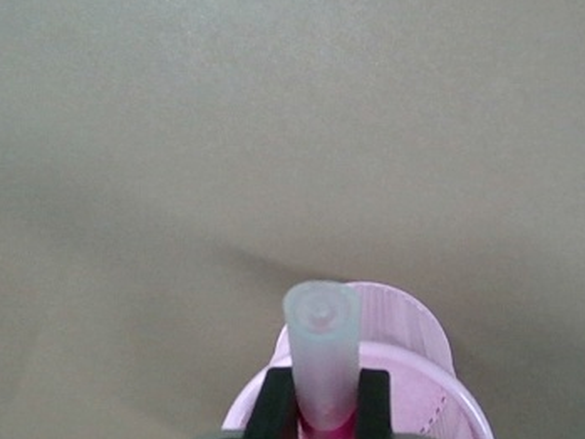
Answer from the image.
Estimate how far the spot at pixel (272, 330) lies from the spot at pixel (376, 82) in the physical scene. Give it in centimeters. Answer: approximately 12.3cm
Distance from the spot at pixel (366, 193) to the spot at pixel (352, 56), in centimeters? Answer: approximately 6.2cm
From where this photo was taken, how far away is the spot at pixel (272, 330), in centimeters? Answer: approximately 30.6cm
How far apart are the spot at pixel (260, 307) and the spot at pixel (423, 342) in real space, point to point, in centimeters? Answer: approximately 8.2cm
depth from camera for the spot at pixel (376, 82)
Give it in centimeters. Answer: approximately 28.5cm
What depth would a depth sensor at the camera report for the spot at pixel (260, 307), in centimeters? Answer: approximately 30.5cm
